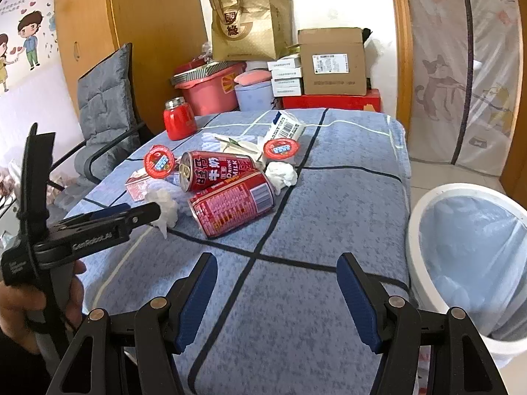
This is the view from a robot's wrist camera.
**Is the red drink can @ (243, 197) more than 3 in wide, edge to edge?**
Nope.

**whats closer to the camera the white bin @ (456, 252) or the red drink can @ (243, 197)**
The red drink can.

